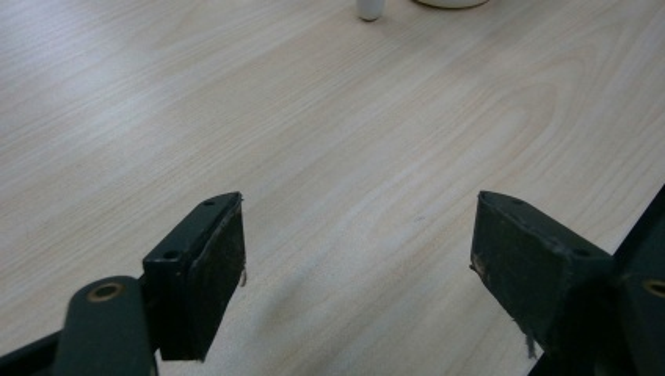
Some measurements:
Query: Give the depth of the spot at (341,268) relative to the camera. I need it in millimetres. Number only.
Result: 124
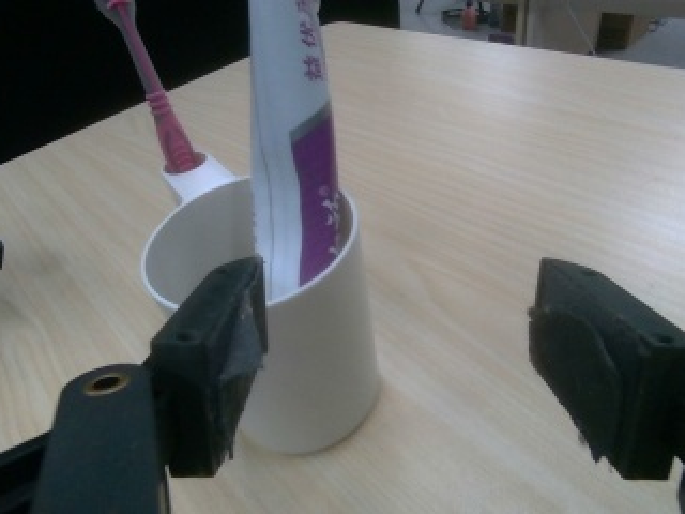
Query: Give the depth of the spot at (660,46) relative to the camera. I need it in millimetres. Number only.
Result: 2075
